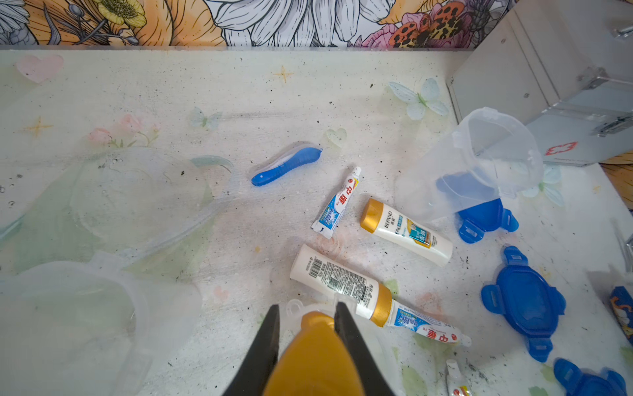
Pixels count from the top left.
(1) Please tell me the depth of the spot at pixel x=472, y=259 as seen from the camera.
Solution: 308 mm
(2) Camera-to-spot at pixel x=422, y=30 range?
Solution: 441 mm
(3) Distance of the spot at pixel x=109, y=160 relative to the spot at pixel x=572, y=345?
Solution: 633 mm
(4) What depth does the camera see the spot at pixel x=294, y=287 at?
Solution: 258 mm
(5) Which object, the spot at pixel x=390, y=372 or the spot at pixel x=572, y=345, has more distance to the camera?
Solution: the spot at pixel x=572, y=345
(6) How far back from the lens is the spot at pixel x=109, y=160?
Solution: 275 mm
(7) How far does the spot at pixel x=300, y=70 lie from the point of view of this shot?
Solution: 377 mm
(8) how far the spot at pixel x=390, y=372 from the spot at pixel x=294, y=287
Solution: 135 mm
